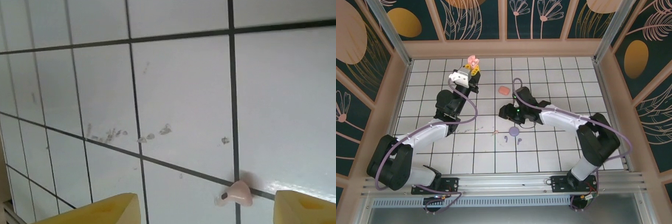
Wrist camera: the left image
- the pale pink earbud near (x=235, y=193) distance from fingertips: 0.09 m
